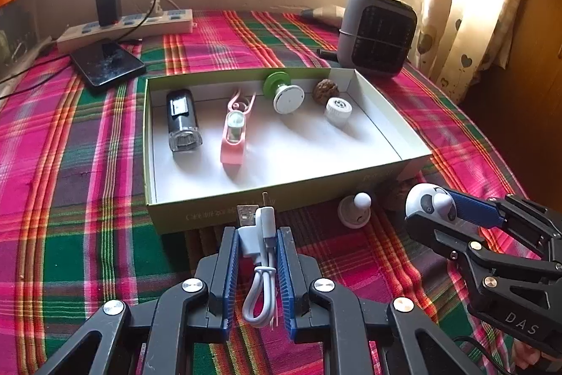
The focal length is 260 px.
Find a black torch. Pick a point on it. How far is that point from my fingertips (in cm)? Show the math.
Where the fingertips would meet: pixel (256, 236), depth ≈ 13.1 cm
Black torch: pixel (183, 118), depth ≈ 20.6 cm
Forward = object depth - fingertip depth = 20.6 - 13.1 = 7.5 cm
Right of the fingertips ≈ -6.0 cm
Down from the fingertips ≈ -7.7 cm
Straight-line distance = √(forward² + right² + down²) = √(7.5² + (-6.0)² + (-7.7)²) = 12.3 cm
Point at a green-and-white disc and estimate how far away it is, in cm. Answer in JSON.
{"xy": [284, 93], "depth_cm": 23.9}
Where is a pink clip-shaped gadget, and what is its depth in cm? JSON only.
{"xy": [234, 136], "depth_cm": 20.6}
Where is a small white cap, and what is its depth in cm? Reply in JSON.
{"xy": [338, 111], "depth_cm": 24.9}
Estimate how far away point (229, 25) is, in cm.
42.9
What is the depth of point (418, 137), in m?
0.213
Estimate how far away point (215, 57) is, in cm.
32.8
